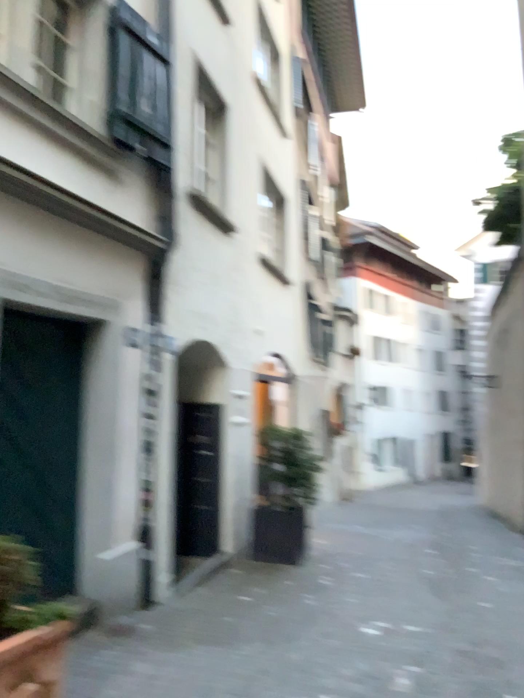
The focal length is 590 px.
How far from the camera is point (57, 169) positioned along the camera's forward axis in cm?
376

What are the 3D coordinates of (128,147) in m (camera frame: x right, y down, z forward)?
(-1.02, -1.49, 4.50)

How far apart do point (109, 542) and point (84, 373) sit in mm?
1270

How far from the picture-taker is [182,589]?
4.91 m

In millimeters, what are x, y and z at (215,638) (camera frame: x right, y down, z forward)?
(-308, 2016, 3980)

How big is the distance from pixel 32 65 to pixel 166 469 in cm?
309

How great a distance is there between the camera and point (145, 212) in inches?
183

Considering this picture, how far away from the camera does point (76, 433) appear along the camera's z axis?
13.9 ft

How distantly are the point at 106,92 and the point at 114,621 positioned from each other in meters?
3.86

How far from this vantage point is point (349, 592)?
16.2 ft

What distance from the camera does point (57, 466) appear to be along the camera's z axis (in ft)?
13.1

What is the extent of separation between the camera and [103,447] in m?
4.30

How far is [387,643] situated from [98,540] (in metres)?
2.15

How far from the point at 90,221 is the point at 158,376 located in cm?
140

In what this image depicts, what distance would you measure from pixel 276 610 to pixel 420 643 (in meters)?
1.11

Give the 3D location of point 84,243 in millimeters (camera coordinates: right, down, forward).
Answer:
(-1211, -679, 4027)

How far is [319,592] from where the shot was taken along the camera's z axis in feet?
16.2

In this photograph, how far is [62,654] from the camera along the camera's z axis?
2627 mm
